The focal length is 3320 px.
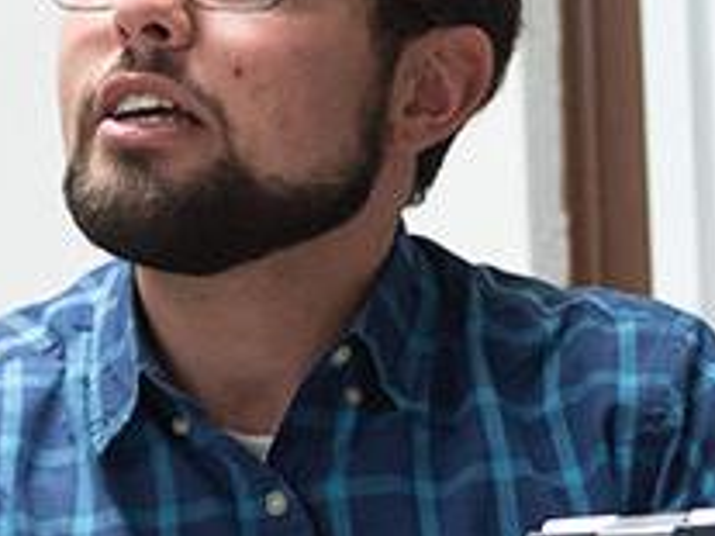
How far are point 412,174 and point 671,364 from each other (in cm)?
22

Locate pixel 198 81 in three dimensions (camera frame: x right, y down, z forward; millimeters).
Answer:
(-84, -99, 1770)

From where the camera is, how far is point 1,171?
337 cm

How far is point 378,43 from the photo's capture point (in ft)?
6.07

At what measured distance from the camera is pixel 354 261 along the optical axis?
1884 mm

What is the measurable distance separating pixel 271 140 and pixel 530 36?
127 cm

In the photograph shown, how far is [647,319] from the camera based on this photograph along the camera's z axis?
1.90 m

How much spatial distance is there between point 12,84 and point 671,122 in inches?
29.5

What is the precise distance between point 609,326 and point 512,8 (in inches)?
8.7

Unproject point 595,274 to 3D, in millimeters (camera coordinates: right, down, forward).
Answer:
(214, 6, 2981)

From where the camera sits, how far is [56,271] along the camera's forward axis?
3316 millimetres

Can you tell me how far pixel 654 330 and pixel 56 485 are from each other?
0.35 m

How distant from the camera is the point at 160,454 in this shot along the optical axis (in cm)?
182

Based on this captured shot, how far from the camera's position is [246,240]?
5.81ft

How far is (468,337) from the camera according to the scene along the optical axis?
1899 mm

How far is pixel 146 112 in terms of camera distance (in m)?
1.76

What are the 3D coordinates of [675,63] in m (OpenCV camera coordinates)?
(0.29, -0.18, 2.98)

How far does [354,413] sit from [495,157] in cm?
120
